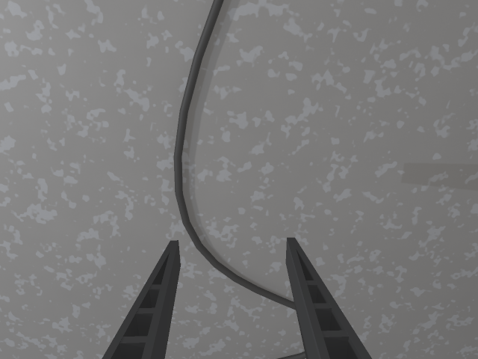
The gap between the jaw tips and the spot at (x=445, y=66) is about 6.7 inches.
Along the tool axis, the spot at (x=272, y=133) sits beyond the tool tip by 4.0 inches.
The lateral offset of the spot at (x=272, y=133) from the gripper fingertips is 1.0 inches right.
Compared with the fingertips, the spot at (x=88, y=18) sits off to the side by 3.1 inches left.
